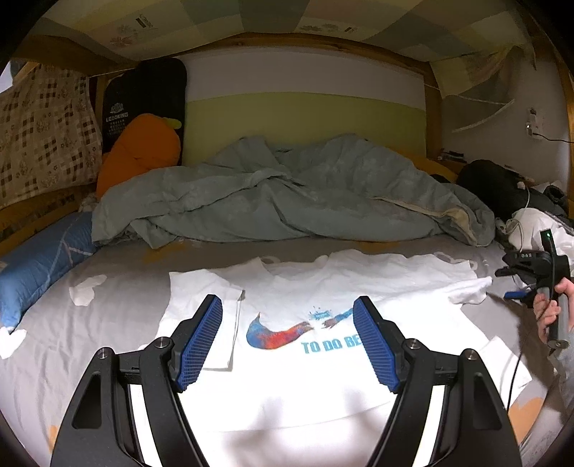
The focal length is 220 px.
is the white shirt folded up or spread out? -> it's mostly spread out on the bed, with one sleeve folded over.
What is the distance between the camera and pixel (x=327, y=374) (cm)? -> 22.8
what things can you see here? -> there's a bed, a white t-shirt, a crumpled grey cloth, an orange cushion, a blue pillow, a black bag and part of a hand holding a black device.
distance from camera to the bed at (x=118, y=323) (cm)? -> 28.2
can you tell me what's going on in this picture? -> a black two-fingered gripper is over a bed where a white t-shirt is laid out, with a bunched-up grey cloth behind it and someone's hand holding a black device on the right.
